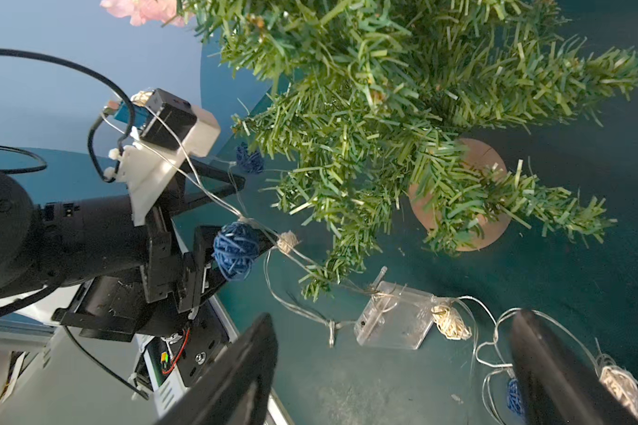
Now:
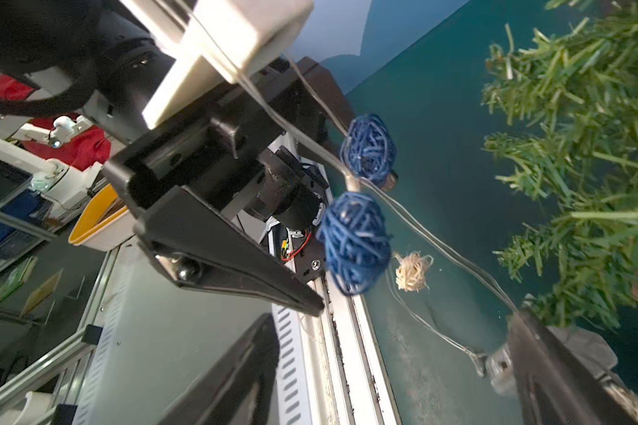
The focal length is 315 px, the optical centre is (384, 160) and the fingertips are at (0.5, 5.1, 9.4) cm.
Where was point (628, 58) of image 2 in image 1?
[319, 97]
